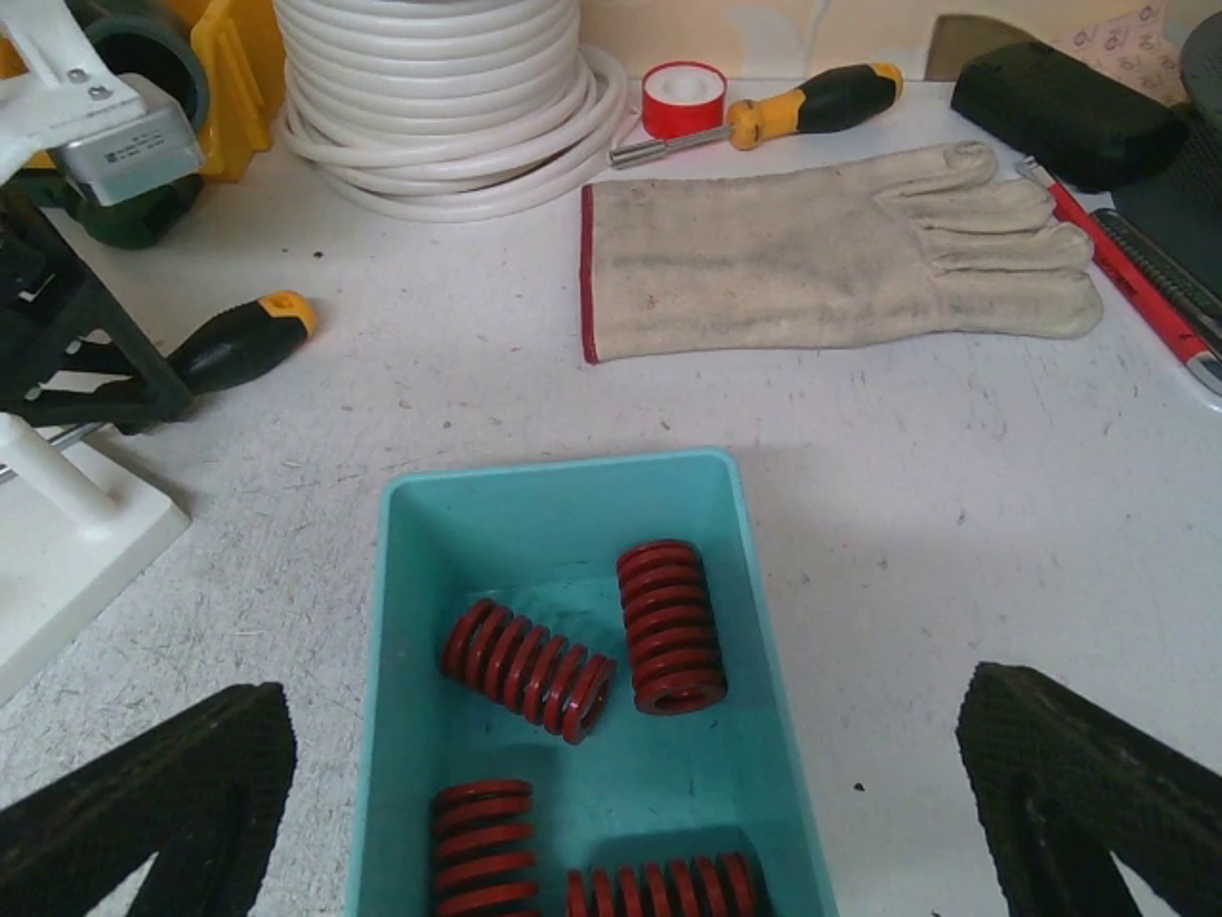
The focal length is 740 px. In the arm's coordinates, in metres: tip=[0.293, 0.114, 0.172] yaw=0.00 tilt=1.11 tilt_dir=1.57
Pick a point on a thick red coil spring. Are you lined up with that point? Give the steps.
Thick red coil spring: at (510, 660)
Spot straight below the gripper: (617, 869)
Offset right in the image ≈ -0.034 m
Offset up in the image ≈ 0.058 m
Image right, in the arm's axes = (cos(yaw), sin(yaw)) = (cos(0.00), sin(0.00)) = (1.000, 0.000)
Image up, in the arm's axes = (-sin(yaw), cos(yaw)) = (0.000, 1.000)
Move = offset right × image right + offset up × image up = -0.034 × (1.000, 0.000) + 0.058 × (0.000, 1.000) = (-0.034, 0.058) m
Goal = tip + move = (0.293, 0.114) + (-0.034, 0.058) = (0.259, 0.172) m
Distance to move = √((-0.034)² + 0.058²) = 0.067 m
Lined up (within 0.02 m)? 0.067 ≥ 0.02, so no
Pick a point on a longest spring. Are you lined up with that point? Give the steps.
Longest spring: at (701, 887)
Spot straight below the gripper: (617, 869)
Offset right in the image ≈ 0.024 m
Offset up in the image ≈ -0.004 m
Image right, in the arm's axes = (cos(yaw), sin(yaw)) = (cos(0.00), sin(0.00)) = (1.000, 0.000)
Image up, in the arm's axes = (-sin(yaw), cos(yaw)) = (0.000, 1.000)
Move = offset right × image right + offset up × image up = 0.024 × (1.000, 0.000) + (-0.004) × (0.000, 1.000) = (0.024, -0.004) m
Goal = tip + move = (0.293, 0.114) + (0.024, -0.004) = (0.317, 0.110) m
Distance to move = √(0.024² + (-0.004)²) = 0.024 m
Lined up (within 0.02 m)? 0.024 ≥ 0.02, so no
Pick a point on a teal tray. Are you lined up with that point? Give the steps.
Teal tray: at (659, 788)
Spot straight below the gripper: (617, 869)
Offset right in the image ≈ 0.014 m
Offset up in the image ≈ 0.025 m
Image right, in the arm's axes = (cos(yaw), sin(yaw)) = (cos(0.00), sin(0.00)) = (1.000, 0.000)
Image up, in the arm's axes = (-sin(yaw), cos(yaw)) = (0.000, 1.000)
Move = offset right × image right + offset up × image up = 0.014 × (1.000, 0.000) + 0.025 × (0.000, 1.000) = (0.014, 0.025) m
Goal = tip + move = (0.293, 0.114) + (0.014, 0.025) = (0.307, 0.139) m
Distance to move = √(0.014² + 0.025²) = 0.029 m
Lined up (within 0.02 m)? 0.029 ≥ 0.02, so no
